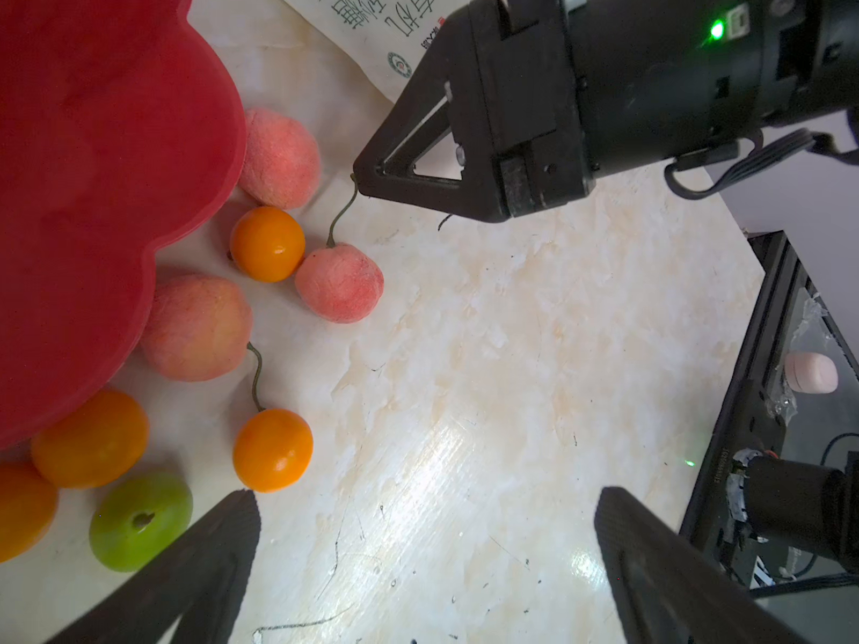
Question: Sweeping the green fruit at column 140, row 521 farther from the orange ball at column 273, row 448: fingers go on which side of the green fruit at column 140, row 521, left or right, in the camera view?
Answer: right

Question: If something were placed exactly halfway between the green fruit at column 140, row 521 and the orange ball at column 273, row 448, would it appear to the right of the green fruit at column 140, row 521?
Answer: yes

